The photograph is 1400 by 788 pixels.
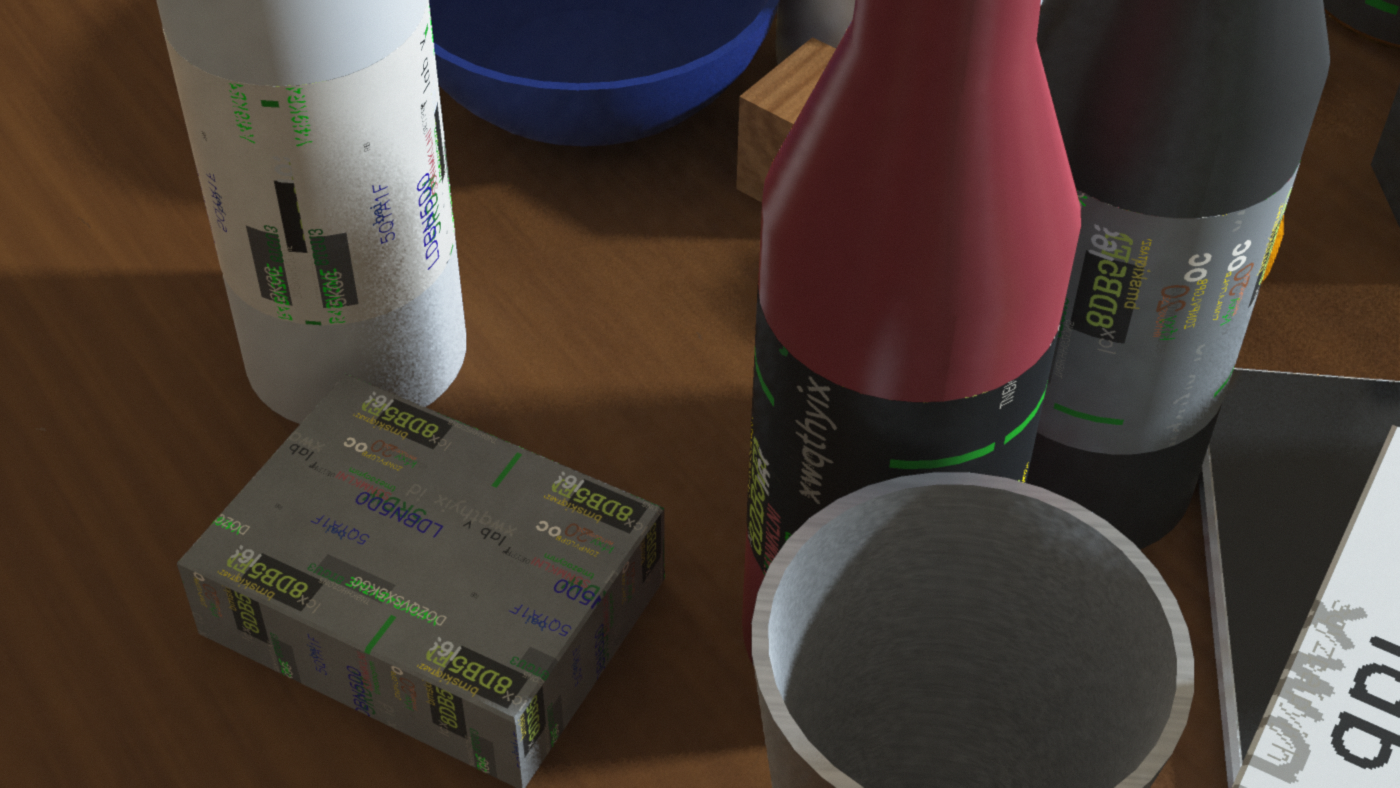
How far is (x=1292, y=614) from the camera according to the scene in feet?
1.507

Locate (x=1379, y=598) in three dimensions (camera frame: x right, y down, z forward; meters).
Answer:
(0.095, 0.029, 0.269)

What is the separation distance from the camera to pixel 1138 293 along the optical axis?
412 millimetres

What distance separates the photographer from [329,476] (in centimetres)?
45.7

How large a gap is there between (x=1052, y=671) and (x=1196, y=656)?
0.292 ft

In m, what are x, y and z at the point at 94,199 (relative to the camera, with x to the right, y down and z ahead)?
(-0.178, -0.057, 0.564)

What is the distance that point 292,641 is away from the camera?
439mm

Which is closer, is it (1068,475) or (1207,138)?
(1207,138)

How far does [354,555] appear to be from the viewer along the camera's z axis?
44.1 cm

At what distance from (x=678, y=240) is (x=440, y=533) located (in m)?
0.144

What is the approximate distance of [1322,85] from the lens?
15.29 inches

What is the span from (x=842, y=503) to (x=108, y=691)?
194 mm

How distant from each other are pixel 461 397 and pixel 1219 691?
20.8 centimetres

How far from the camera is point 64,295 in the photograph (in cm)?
53.8

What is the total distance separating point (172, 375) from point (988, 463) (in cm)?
24.3

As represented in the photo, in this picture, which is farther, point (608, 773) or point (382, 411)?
point (382, 411)

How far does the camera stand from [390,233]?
46.2 cm

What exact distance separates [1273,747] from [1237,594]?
217 mm

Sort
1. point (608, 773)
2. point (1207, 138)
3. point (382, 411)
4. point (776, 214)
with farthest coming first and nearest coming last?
point (382, 411), point (608, 773), point (1207, 138), point (776, 214)

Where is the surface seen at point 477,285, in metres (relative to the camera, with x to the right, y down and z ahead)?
(-0.063, -0.031, 0.542)

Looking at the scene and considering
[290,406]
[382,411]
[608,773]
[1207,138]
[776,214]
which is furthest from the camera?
[290,406]

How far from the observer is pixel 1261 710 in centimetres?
44.1
